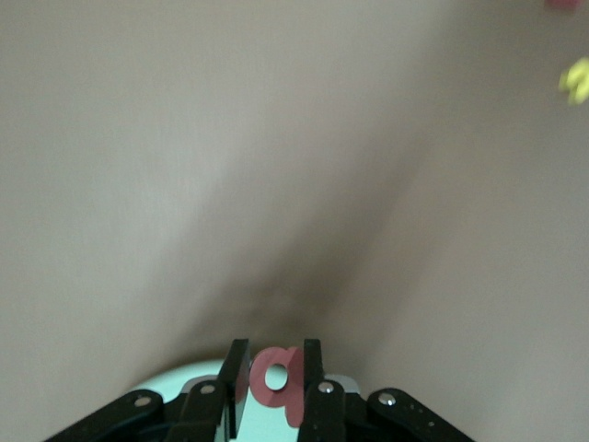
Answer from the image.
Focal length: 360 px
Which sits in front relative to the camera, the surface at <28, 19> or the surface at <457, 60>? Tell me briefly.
The surface at <28, 19> is nearer the lens.
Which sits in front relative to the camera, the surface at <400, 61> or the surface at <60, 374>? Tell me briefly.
The surface at <60, 374> is nearer the lens.
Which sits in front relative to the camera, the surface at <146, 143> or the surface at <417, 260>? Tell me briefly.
The surface at <146, 143> is nearer the lens.
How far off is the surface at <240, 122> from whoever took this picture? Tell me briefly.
Approximately 0.249 meters.
